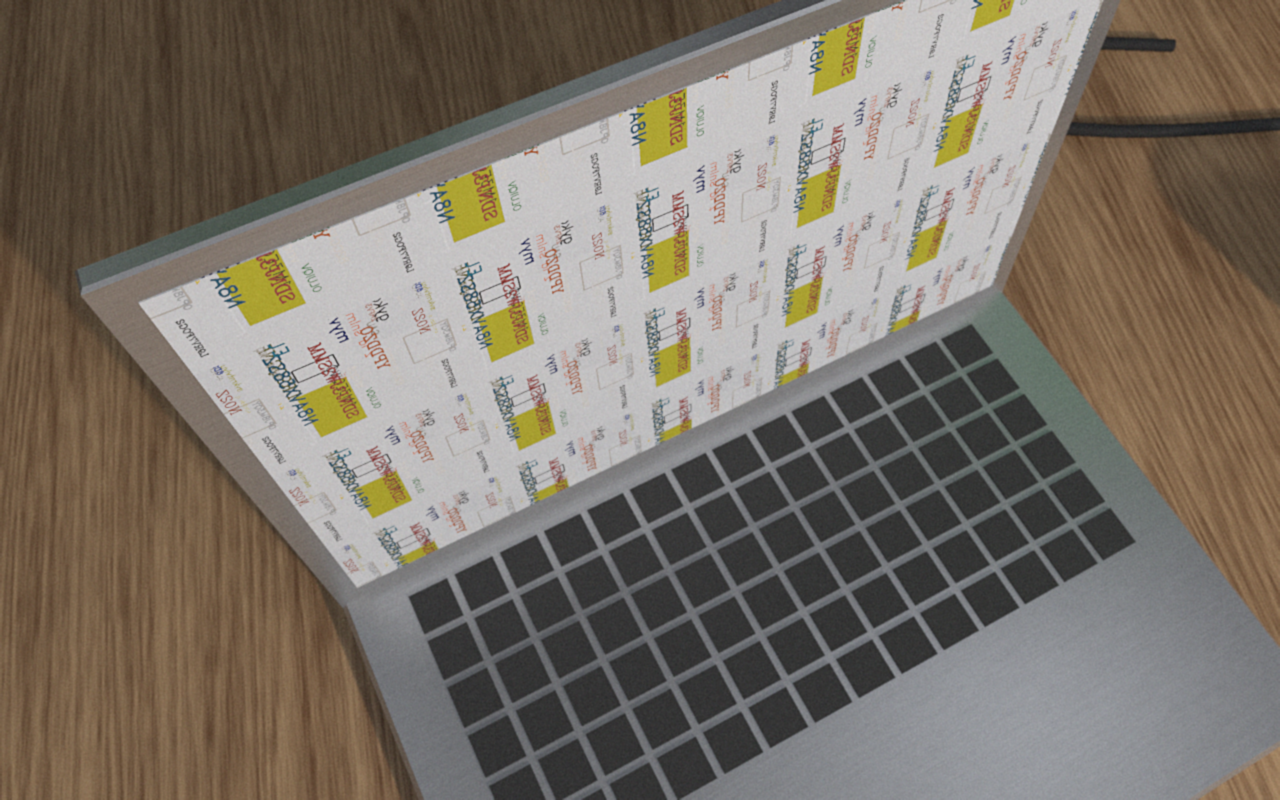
Input: Quick one: depth of the laptop located at (x=717, y=432) (m)? Leave out the unit.
Output: 0.411
Input: Say how far the laptop located at (x=717, y=432) is from the spot at (x=1159, y=143). (in m) Leave out the unit.
Output: 0.280
Input: Tell me which of the spot at (x=251, y=456) and the spot at (x=380, y=699) is more distant from the lens.
Output: spot at (x=380, y=699)
Input: Please tell me the depth of the spot at (x=428, y=565) as seen from the camera. (in m) Leave out the unit.
Output: 0.385
Input: The spot at (x=438, y=24) and the spot at (x=726, y=382): which one is nearer to the camera?
Output: spot at (x=726, y=382)
Input: How far is the spot at (x=1159, y=143) from where the picture was taken (m)? Leave out the unit.
Output: 0.494
